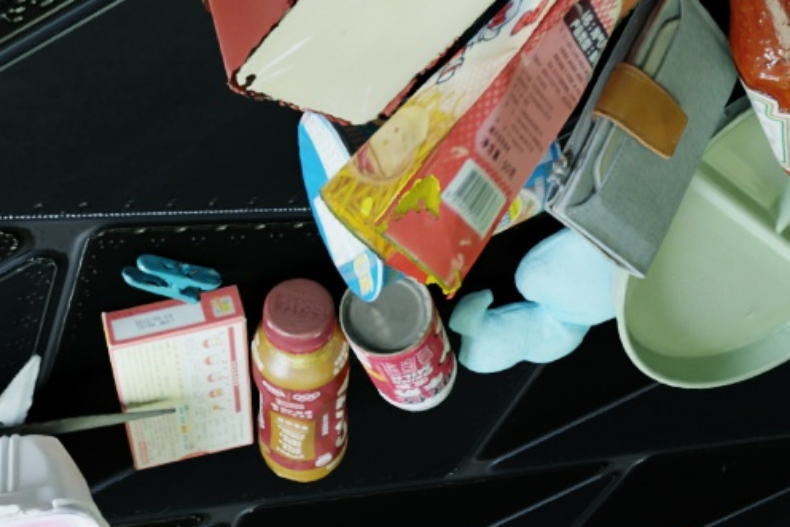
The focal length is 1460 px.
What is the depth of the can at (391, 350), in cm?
87.3
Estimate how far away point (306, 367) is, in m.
0.86
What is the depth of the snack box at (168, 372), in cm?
87.4
